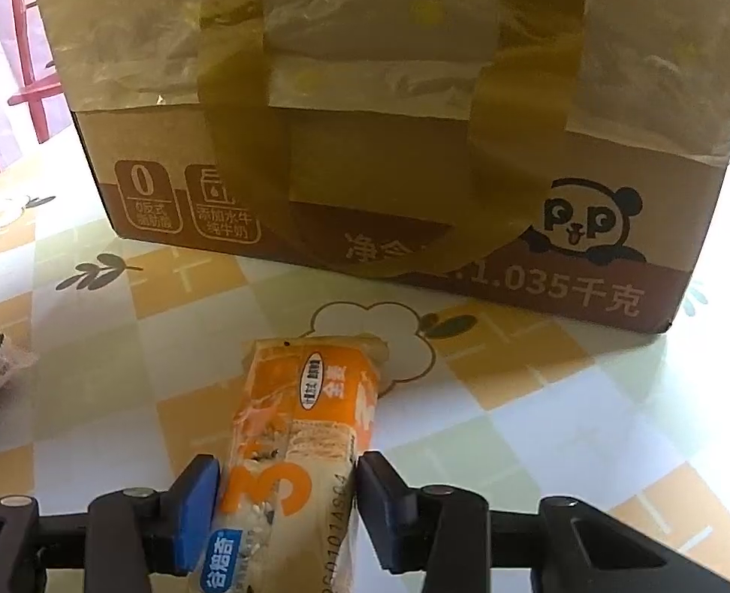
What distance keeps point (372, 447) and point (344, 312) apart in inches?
2.84

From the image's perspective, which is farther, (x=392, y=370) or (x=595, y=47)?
(x=392, y=370)

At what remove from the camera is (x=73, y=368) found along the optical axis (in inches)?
8.94

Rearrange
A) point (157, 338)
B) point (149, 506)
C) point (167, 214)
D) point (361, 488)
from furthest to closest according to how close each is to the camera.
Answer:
point (167, 214), point (157, 338), point (361, 488), point (149, 506)

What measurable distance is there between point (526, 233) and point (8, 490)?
22.6 centimetres

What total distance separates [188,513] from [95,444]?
0.123 m

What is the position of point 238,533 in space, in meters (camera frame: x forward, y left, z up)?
(0.111, 0.026, -0.051)

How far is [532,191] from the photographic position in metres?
0.196

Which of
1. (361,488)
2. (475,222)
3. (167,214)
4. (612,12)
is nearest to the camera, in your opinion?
(361,488)

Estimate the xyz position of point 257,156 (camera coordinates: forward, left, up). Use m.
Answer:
(0.223, 0.043, 0.058)

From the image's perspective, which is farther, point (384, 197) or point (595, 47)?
point (384, 197)

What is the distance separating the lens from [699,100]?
15.4 cm

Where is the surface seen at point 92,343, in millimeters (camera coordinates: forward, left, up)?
(241, 128, -21)

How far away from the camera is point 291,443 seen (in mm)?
127

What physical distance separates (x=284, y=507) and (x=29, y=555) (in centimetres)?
5.9

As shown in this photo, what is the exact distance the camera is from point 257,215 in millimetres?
249

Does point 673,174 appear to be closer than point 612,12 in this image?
No

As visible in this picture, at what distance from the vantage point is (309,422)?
131mm

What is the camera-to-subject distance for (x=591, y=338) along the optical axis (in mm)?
229

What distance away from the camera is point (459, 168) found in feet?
0.644

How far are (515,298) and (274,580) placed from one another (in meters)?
0.165

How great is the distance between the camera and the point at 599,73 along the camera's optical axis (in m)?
0.161

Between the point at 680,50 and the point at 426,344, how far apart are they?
151 millimetres
